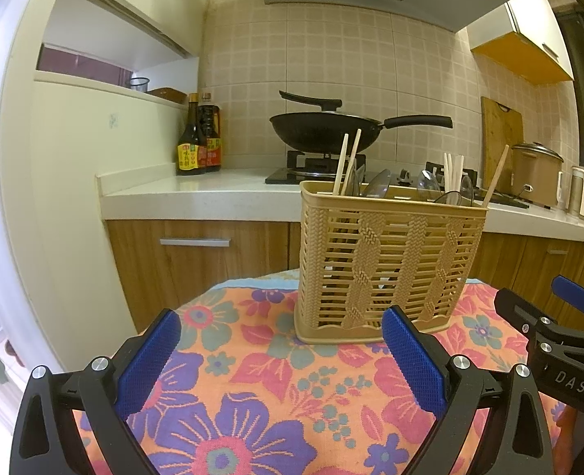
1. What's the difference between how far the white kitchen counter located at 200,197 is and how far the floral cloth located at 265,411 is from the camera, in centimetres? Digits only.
25.0
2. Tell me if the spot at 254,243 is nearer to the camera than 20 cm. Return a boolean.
false
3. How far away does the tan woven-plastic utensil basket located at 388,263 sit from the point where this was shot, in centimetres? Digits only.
20.5
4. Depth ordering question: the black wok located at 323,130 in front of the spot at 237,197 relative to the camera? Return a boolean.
false
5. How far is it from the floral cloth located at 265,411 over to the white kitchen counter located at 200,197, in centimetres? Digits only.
35.0
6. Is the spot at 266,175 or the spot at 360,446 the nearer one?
spot at 360,446
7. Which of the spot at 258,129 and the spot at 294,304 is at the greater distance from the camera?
spot at 258,129
